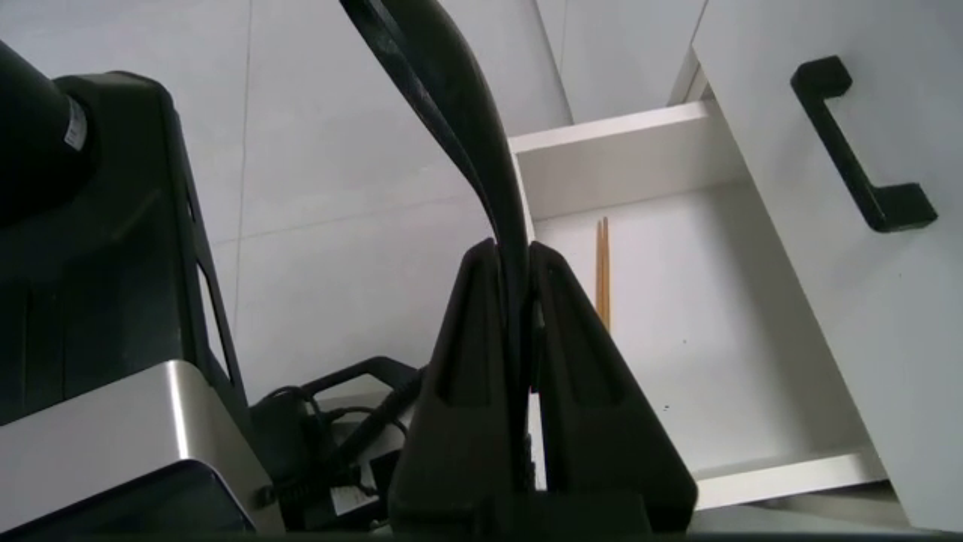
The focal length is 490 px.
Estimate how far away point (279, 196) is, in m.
1.084
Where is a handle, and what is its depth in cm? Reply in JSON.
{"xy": [894, 205], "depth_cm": 21.9}
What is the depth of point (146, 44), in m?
1.351
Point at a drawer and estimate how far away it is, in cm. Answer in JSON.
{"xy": [716, 336], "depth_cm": 47.2}
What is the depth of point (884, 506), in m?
0.290
